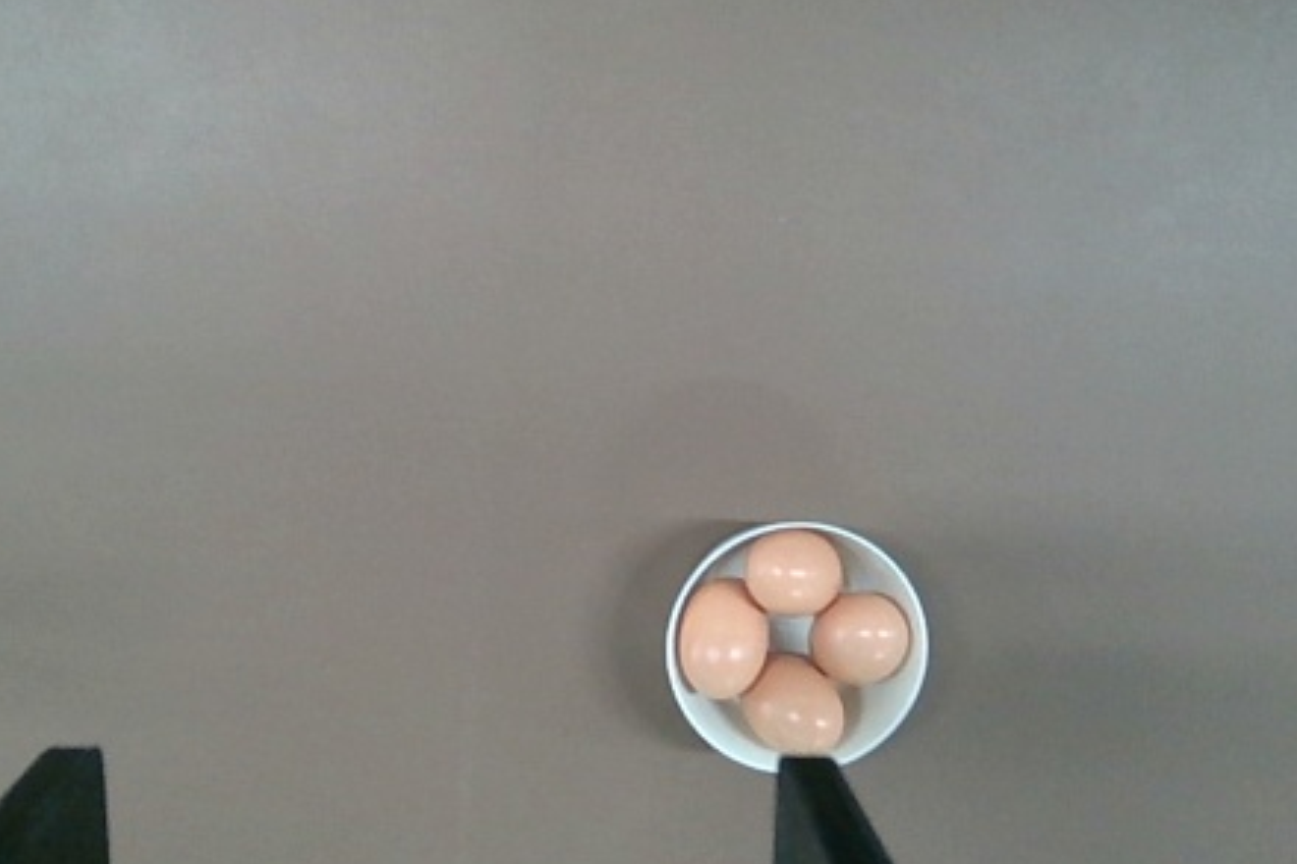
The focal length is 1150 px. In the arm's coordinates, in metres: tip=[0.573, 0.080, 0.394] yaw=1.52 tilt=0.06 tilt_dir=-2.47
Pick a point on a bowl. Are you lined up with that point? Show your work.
Bowl: pixel (876, 712)
Spot straight below the gripper: (527, 427)
Error right in the picture ≈ 0.162 m
Error up in the picture ≈ -0.130 m
Picture right, in the arm's axes = (cos(yaw), sin(yaw)) = (cos(1.52), sin(1.52)) = (0.051, 0.999)
Picture up, in the arm's axes = (-sin(yaw), cos(yaw)) = (-0.999, 0.051)
Move = error right * picture right + error up * picture up = 0.162 * (0.051, 0.999) + (-0.130) * (-0.999, 0.051) = (0.138, 0.155) m
New position = tip + move = (0.573, 0.080) + (0.138, 0.155) = (0.711, 0.235) m
Length of the move = sqrt(0.138^2 + 0.155^2) = 0.208 m
Lined up (within 0.02 m)? 0.208 >= 0.02, so no
